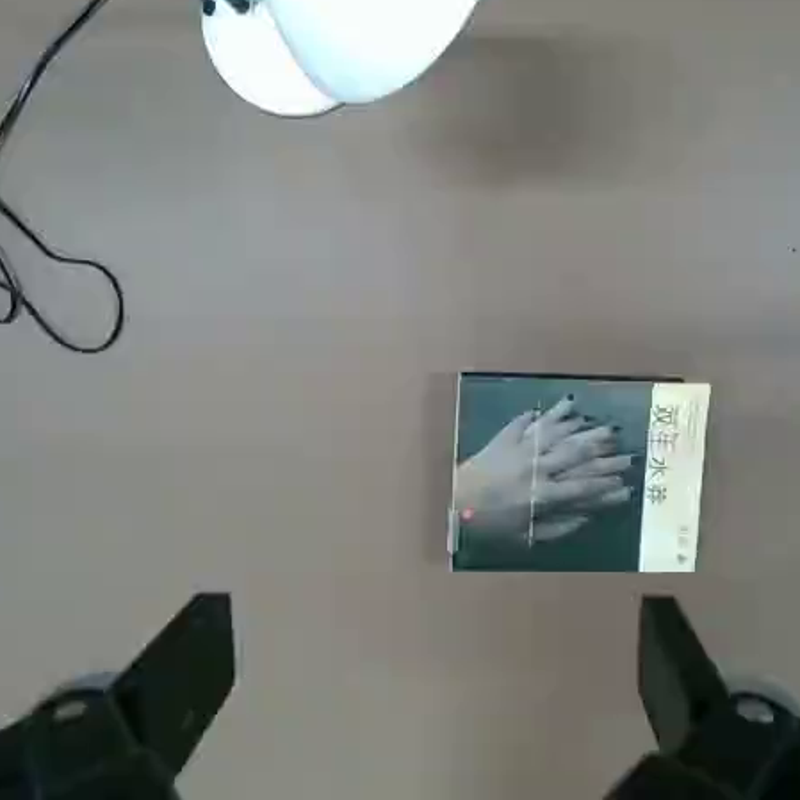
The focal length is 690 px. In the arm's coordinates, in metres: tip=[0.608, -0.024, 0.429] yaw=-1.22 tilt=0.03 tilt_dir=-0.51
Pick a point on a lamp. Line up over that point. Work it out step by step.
Lamp: pixel (350, 15)
Spot straight below the gripper: (462, 394)
Error right in the image ≈ -0.040 m
Error up in the image ≈ 0.184 m
Image right, in the arm's axes = (cos(yaw), sin(yaw)) = (cos(-1.22), sin(-1.22)) = (0.344, -0.939)
Image up, in the arm's axes = (-sin(yaw), cos(yaw)) = (0.939, 0.344)
Move = error right × image right + error up × image up = -0.040 × (0.344, -0.939) + 0.184 × (0.939, 0.344) = (0.159, 0.101) m
New position = tip + move = (0.608, -0.024) + (0.159, 0.101) = (0.767, 0.077) m
Distance to move = √(0.159² + 0.101²) = 0.188 m
Lined up before moving (within 0.02 m)? 0.188 ≥ 0.02, so no
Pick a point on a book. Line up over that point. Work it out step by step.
Book: pixel (578, 471)
Spot straight below the gripper: (462, 394)
Error right in the image ≈ 0.094 m
Error up in the image ≈ -0.065 m
Image right, in the arm's axes = (cos(yaw), sin(yaw)) = (cos(-1.22), sin(-1.22)) = (0.344, -0.939)
Image up, in the arm's axes = (-sin(yaw), cos(yaw)) = (0.939, 0.344)
Move = error right × image right + error up × image up = 0.094 × (0.344, -0.939) + (-0.065) × (0.939, 0.344) = (-0.029, -0.111) m
New position = tip + move = (0.608, -0.024) + (-0.029, -0.111) = (0.579, -0.135) m
Distance to move = √((-0.029)² + (-0.111)²) = 0.115 m
Lined up before moving (within 0.02 m)? 0.115 ≥ 0.02, so no
